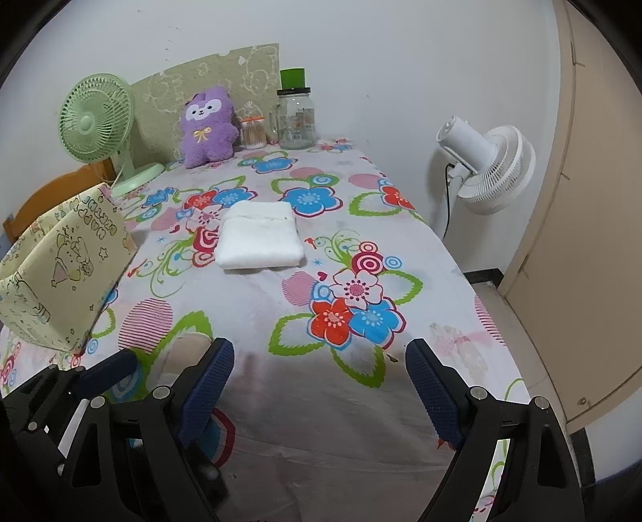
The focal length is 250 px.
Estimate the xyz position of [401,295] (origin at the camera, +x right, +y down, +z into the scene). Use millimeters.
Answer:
(62, 16, 180)

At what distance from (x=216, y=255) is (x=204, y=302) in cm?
3.9

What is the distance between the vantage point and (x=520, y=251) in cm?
90.7

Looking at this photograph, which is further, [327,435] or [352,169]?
[352,169]

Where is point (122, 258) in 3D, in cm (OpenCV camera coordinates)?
(-22.2, -1.9, 21.3)

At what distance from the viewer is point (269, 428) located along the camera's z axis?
0.114 meters

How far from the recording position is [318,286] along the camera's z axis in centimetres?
19.0

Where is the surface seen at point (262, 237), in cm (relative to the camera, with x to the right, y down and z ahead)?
(-4.7, -3.2, 20.1)

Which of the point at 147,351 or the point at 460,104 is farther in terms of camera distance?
the point at 460,104

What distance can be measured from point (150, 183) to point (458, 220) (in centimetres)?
102.5

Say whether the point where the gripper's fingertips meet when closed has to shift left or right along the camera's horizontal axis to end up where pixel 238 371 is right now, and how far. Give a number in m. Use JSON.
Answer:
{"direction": "left", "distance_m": 0.051}

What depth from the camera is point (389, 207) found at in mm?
281

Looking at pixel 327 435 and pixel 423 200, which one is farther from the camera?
pixel 423 200

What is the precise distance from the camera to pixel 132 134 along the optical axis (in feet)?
1.590

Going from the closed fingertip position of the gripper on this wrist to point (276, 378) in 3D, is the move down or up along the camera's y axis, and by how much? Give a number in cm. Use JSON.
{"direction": "down", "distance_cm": 2.5}

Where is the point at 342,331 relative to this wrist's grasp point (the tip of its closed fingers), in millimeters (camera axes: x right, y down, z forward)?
(14, 1, 31)

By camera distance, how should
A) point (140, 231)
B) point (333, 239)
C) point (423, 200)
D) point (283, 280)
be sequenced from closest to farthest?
point (283, 280) → point (333, 239) → point (140, 231) → point (423, 200)

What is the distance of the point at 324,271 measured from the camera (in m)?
0.204

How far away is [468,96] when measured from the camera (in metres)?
0.512

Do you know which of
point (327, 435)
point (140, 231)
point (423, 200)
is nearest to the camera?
point (327, 435)

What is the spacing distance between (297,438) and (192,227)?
256 mm

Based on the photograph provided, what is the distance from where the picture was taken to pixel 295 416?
0.119 metres

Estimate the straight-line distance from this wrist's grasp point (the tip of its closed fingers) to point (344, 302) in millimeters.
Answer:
54

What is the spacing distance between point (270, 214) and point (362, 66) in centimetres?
57.0

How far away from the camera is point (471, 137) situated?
0.460m

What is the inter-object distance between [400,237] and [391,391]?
0.155 meters

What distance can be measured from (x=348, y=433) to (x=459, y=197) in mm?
681
